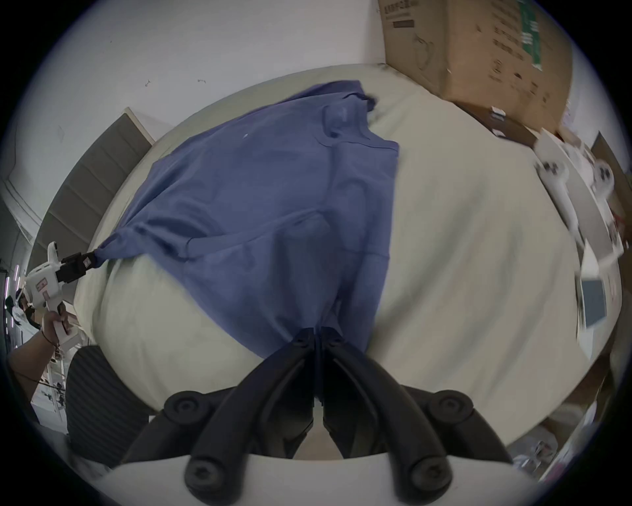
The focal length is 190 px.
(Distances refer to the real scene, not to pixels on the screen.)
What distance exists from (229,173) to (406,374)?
0.923 ft

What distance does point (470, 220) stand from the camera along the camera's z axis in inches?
5.32

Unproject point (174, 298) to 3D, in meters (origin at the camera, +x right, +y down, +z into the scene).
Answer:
(-0.155, 0.050, 0.164)

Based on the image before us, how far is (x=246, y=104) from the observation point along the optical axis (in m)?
0.445

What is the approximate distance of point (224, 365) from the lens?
12.5cm

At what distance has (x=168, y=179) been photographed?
0.240 m

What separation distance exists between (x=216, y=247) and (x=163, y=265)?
9.5 centimetres

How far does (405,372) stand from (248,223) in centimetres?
18.4

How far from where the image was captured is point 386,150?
0.626ft

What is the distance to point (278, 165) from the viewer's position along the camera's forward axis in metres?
0.206

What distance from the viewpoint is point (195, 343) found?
0.452 ft

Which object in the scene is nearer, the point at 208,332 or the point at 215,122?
the point at 208,332

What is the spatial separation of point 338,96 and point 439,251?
29.3 centimetres

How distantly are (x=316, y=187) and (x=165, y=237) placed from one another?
0.646 feet

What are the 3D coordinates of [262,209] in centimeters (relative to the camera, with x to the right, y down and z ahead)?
(-5.4, -4.5, 18.1)

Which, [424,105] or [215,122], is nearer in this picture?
[424,105]

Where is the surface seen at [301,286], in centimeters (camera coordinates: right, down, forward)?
(-1.1, 2.4, 13.7)

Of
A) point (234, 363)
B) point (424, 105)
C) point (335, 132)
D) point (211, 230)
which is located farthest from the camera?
point (424, 105)

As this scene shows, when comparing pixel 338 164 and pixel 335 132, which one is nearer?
pixel 338 164

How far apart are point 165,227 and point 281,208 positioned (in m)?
0.169

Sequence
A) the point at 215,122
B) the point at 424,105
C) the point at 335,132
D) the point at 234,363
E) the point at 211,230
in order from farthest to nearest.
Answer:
1. the point at 215,122
2. the point at 424,105
3. the point at 335,132
4. the point at 211,230
5. the point at 234,363

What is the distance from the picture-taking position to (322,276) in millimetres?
138

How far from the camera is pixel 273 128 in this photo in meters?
0.226
